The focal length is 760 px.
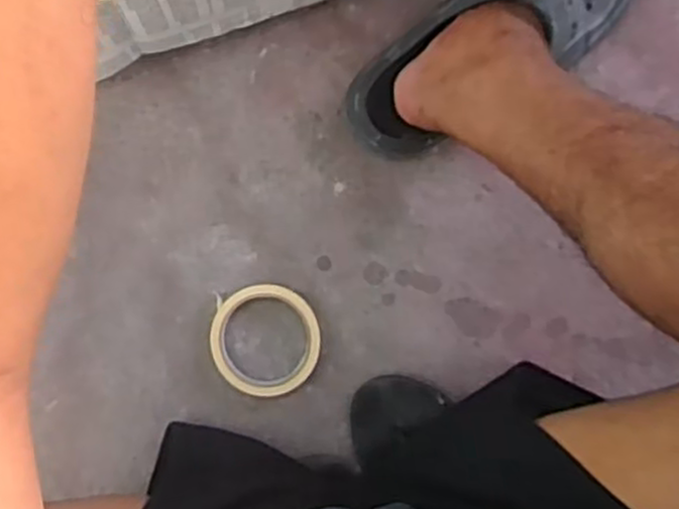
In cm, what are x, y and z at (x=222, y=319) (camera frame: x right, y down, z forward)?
(-10.6, 5.8, 68.2)

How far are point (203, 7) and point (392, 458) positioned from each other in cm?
40.5

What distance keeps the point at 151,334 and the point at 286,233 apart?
0.15 metres

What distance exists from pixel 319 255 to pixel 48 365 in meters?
0.27

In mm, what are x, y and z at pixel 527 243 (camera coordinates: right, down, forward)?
(164, -11, 715)

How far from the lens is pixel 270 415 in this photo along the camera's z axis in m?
0.69

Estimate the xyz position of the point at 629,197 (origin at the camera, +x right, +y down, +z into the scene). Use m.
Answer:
(0.175, -0.036, 0.501)

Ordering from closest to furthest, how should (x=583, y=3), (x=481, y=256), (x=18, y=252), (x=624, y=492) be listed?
(x=18, y=252), (x=624, y=492), (x=583, y=3), (x=481, y=256)

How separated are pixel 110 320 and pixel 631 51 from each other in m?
0.53

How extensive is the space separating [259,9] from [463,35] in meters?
0.17

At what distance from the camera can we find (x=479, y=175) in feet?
2.32

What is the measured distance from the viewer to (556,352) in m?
0.72

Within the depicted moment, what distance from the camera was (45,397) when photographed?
67.9 cm

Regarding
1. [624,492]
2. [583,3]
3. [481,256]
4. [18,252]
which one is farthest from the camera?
[481,256]

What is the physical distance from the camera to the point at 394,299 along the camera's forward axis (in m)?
0.70

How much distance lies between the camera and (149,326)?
0.69 meters

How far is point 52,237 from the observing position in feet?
0.72

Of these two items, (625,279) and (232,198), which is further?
(232,198)

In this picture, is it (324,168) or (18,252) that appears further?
(324,168)

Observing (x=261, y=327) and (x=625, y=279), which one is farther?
(x=261, y=327)

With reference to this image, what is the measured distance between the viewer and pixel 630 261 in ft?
1.65

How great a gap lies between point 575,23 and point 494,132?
0.14 meters

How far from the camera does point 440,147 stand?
70.0 centimetres
